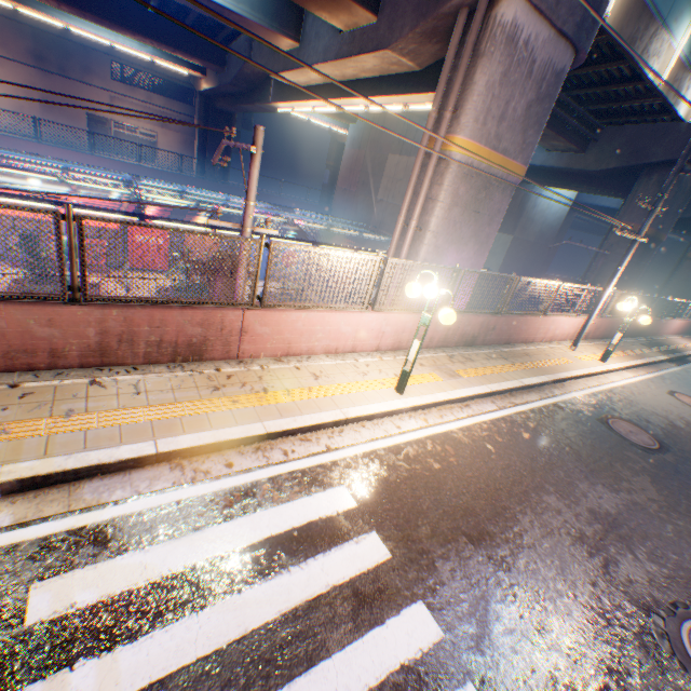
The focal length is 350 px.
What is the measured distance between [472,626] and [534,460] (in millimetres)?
3666

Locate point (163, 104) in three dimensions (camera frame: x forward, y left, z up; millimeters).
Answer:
(37438, 19713, 26148)

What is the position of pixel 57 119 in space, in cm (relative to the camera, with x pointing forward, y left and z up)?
(3394, 2826, 2222)

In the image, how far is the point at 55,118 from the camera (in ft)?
111

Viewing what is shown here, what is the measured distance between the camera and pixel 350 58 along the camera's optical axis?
1123cm

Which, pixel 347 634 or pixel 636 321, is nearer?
pixel 347 634

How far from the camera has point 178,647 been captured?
277cm

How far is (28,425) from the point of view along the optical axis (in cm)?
401

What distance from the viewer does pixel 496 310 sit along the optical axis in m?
10.0

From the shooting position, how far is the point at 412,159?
899 inches

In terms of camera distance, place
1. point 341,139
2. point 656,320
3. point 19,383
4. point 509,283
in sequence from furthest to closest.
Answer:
1. point 341,139
2. point 656,320
3. point 509,283
4. point 19,383

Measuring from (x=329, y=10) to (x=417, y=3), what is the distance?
3081 millimetres

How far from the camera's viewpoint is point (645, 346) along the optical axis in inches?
667

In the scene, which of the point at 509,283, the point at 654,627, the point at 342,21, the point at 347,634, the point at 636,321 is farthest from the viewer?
the point at 636,321

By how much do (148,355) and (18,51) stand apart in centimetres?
4474

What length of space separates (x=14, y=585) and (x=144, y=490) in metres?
1.18

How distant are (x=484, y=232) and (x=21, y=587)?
11.8 meters

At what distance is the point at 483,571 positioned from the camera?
159 inches

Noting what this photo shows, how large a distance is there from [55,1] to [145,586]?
89.0ft

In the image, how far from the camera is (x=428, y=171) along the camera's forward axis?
29.8 feet

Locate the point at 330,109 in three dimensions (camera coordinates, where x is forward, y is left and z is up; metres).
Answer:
(16.19, 0.68, 11.05)

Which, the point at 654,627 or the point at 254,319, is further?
the point at 254,319
